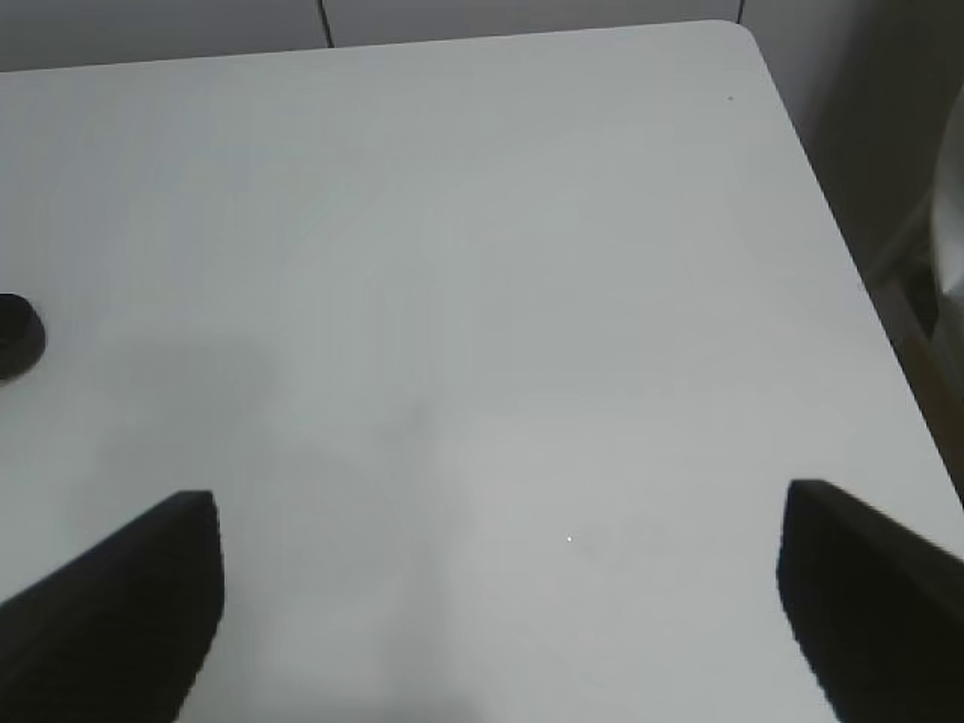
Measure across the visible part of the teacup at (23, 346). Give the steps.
Real size ≈ 4.7 cm
Edge pixels: (23, 297), (23, 374)
Apparent size = 374 − 297 = 77 px
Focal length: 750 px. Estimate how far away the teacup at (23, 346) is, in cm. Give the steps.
Distance from the camera = focal length × real size ÷ apparent size = 750 × 4.7 ÷ 77 = 45.8 cm
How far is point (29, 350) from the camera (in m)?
0.460
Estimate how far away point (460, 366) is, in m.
0.455
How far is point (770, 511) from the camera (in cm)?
40.0
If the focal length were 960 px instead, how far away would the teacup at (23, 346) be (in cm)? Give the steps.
Distance from the camera = focal length × real size ÷ apparent size = 960 × 4.7 ÷ 77 = 58.6 cm
